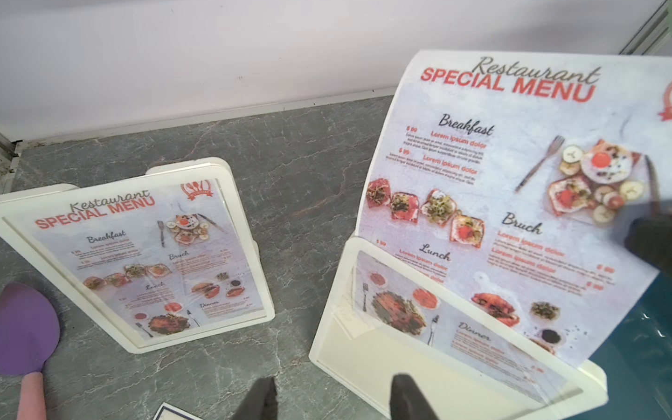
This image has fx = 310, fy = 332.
The depth of the spot at [307, 146] is 51 cm.
Between the spot at [425, 220] and the spot at [341, 405], the one that comes first in depth is the spot at [425, 220].
The 3D distance between the spot at [121, 306] and the spot at [307, 146] comes to 33 cm.
The camera sees the spot at [621, 304] at a depth of 15 cm.
The z-distance from the camera to the spot at [259, 174] is 48 cm.
Relative to the camera, the spot at [121, 306] sits at a depth of 30 cm.
In camera coordinates, the spot at [437, 223] has a depth of 18 cm.
